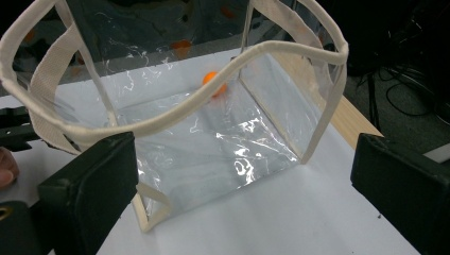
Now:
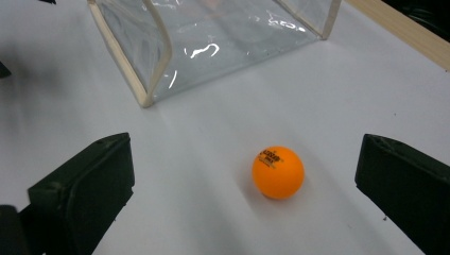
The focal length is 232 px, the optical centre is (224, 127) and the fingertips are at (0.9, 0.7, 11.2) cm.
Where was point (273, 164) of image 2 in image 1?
out of view
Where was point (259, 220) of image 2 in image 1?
out of view
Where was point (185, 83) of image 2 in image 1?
[180, 207]
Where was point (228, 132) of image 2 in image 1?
out of view
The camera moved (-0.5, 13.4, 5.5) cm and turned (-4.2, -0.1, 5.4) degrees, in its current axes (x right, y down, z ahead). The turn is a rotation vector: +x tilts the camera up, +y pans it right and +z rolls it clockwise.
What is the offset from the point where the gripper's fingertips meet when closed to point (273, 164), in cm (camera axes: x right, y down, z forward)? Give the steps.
Match in image 1: out of view, so can't triangulate
Depth by eye ≈ 16.4 cm
Right of the camera = (x - centre x) × depth / focal length = (273 - 224) × 16.4 / 232 = 3.5 cm
Down from the camera = (y - centre y) × depth / focal length = (164 - 127) × 16.4 / 232 = 2.6 cm
Offset = (right, down, depth) - fingertips = (3.5, 2.6, 16.4) - (0.9, 0.7, 11.2) = (2.6, 1.9, 5.2) cm
Is that point where the fingertips would close? no
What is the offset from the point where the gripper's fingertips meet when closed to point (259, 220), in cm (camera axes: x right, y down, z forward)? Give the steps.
Match in image 1: out of view, so can't triangulate
Depth by eye ≈ 17.8 cm
Right of the camera = (x - centre x) × depth / focal length = (259 - 224) × 17.8 / 232 = 2.7 cm
Down from the camera = (y - centre y) × depth / focal length = (220 - 127) × 17.8 / 232 = 7.1 cm
Offset = (right, down, depth) - fingertips = (2.7, 7.1, 17.8) - (0.9, 0.7, 11.2) = (1.8, 6.4, 6.6) cm
Is that point where the fingertips would close? no
